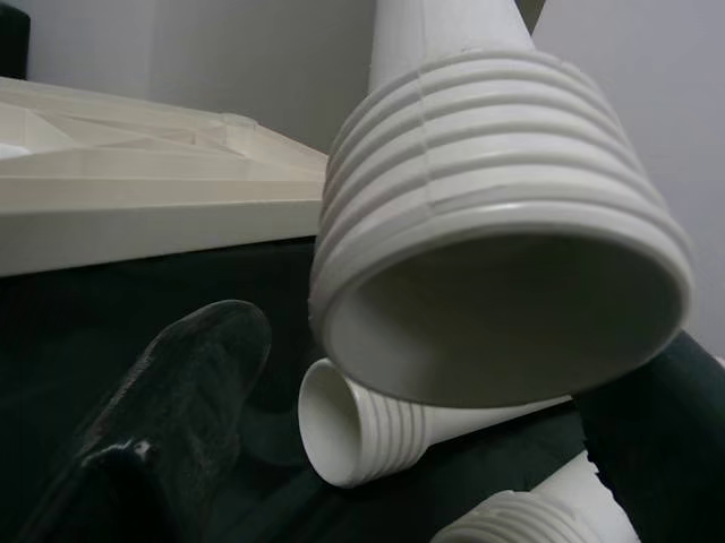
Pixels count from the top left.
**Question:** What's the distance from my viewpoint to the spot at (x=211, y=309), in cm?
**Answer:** Its depth is about 9.1 centimetres.

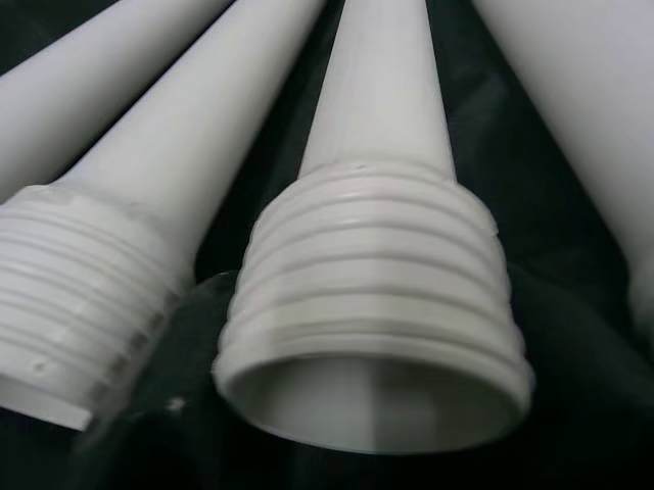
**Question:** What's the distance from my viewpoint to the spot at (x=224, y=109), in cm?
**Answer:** Its depth is about 10.3 centimetres.

